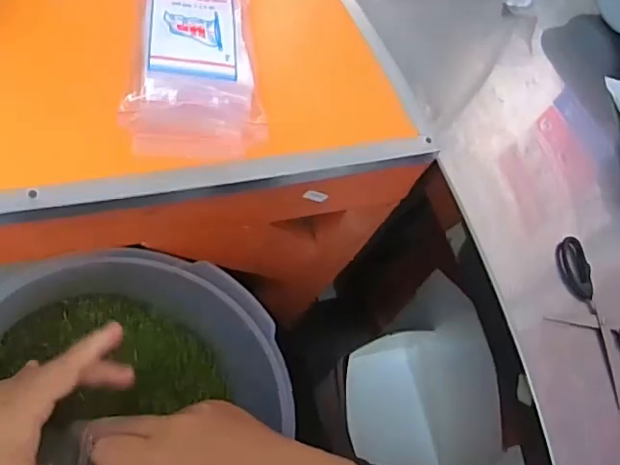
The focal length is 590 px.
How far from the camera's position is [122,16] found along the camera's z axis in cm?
39.1

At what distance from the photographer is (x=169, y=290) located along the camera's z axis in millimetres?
463

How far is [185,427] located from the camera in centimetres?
29.3

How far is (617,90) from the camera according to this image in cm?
65.1

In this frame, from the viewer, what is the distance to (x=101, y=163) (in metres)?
0.338
